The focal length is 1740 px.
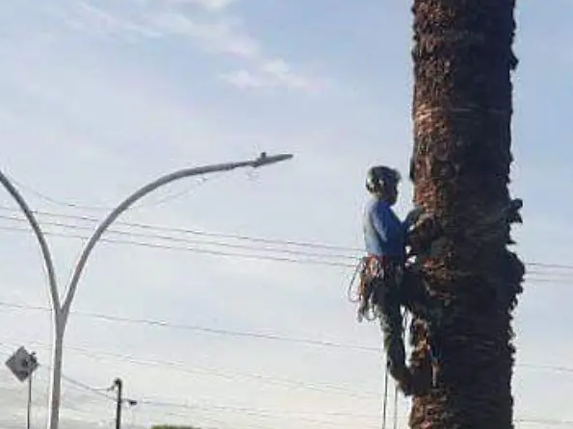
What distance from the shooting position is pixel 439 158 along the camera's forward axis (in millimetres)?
13624

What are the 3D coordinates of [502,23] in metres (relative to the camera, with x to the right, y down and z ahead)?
(1.74, -1.54, 14.00)

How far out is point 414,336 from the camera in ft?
44.4

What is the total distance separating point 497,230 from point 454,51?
1482 millimetres

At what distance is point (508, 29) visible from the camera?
46.2ft

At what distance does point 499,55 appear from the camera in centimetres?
1393

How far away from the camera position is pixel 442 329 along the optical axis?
1330cm

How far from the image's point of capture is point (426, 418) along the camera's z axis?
43.9 feet

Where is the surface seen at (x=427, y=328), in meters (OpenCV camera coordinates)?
(1.08, 0.88, 13.37)

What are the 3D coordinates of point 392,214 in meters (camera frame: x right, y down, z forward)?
(0.83, 0.00, 13.53)

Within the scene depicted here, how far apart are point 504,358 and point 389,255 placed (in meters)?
1.22

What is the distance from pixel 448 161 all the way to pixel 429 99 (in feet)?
1.90

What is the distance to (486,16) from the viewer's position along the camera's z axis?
45.5 feet

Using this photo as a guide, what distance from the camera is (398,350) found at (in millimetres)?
13458

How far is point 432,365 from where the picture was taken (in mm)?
13378

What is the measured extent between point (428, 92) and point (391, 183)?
2.66ft
